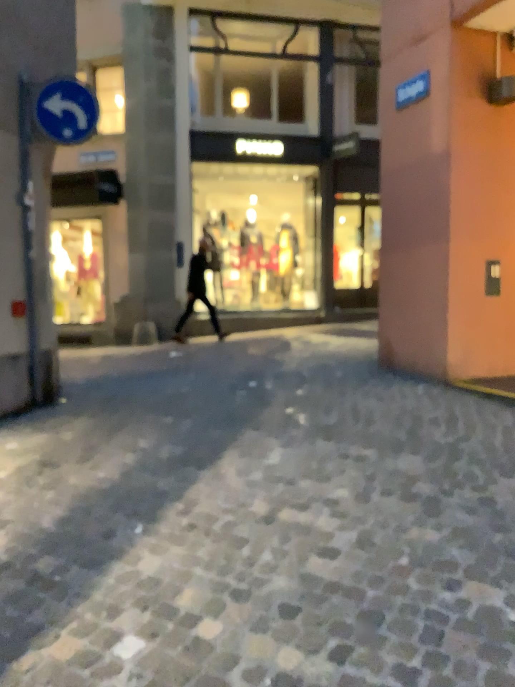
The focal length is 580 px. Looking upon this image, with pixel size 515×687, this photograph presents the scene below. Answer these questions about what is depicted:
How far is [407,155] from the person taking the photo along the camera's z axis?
4.98 m

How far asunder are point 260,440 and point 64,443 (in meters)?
1.33

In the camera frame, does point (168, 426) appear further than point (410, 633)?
Yes

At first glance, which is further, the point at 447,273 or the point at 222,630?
the point at 447,273

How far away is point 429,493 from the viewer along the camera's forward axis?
2777mm

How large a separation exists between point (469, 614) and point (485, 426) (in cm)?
196

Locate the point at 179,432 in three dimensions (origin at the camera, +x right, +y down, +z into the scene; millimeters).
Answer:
(-524, 656, 3938)

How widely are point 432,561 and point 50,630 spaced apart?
1.40 meters

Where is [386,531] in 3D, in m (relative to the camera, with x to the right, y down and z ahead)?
(0.55, 0.83, 2.45)

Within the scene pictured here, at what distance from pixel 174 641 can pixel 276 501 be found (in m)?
1.02

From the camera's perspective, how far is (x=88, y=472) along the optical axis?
3352 mm

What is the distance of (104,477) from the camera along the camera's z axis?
128 inches

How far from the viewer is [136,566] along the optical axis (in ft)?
7.62

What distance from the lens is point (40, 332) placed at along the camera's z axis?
15.8ft

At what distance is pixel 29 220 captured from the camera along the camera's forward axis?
15.4 ft

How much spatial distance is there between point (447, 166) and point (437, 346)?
147 centimetres

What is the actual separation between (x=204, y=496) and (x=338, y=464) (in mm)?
787

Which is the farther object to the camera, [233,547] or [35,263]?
[35,263]

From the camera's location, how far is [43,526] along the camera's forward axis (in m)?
2.74

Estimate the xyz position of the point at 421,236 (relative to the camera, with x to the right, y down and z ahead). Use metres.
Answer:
(1.41, -0.85, 4.92)

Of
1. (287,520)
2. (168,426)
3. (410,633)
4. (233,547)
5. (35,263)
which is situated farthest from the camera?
(35,263)

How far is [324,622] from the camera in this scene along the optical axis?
1913mm

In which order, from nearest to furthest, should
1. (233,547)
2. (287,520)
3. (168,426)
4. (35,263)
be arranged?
(233,547) → (287,520) → (168,426) → (35,263)
